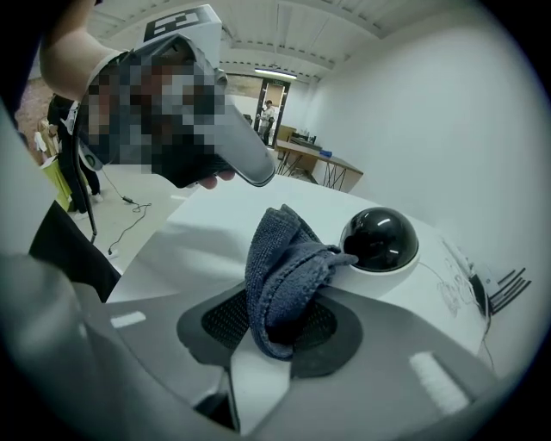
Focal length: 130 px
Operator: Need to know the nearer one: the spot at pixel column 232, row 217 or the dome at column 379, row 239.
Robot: dome at column 379, row 239
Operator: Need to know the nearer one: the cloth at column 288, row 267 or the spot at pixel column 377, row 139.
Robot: cloth at column 288, row 267
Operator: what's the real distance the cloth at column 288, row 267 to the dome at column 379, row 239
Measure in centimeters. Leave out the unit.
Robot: 6.7
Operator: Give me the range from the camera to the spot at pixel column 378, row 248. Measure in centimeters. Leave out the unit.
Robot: 7.5
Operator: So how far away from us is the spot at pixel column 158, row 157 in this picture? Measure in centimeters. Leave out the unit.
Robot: 8.7
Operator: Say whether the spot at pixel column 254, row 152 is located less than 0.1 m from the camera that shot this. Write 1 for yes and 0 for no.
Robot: 1
